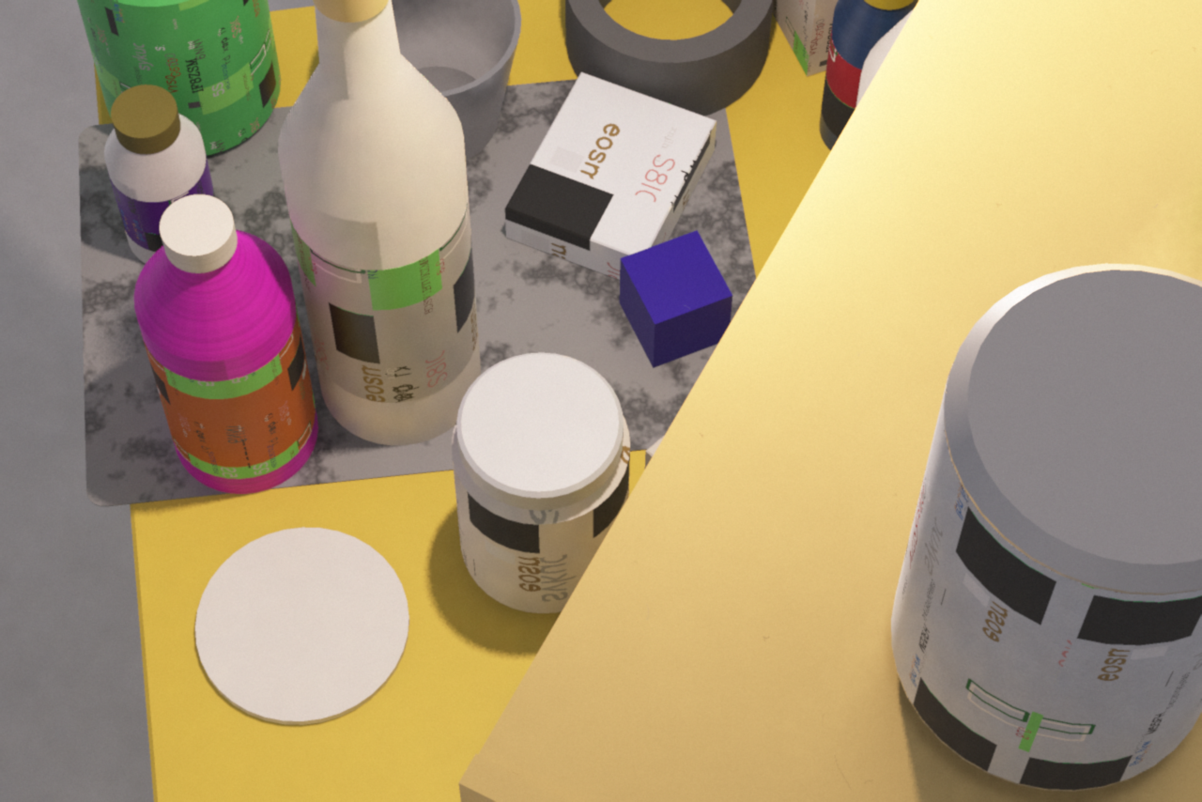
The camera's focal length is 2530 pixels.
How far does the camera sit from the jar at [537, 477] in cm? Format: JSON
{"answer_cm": 104.4}

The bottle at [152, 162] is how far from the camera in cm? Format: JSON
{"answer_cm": 116.1}

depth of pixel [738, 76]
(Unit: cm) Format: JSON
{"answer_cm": 126.1}

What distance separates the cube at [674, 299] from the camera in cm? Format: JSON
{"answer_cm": 117.2}

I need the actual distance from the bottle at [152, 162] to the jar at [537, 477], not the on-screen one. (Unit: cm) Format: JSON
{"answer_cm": 25.6}

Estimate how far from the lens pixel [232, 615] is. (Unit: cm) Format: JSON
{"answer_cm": 113.1}

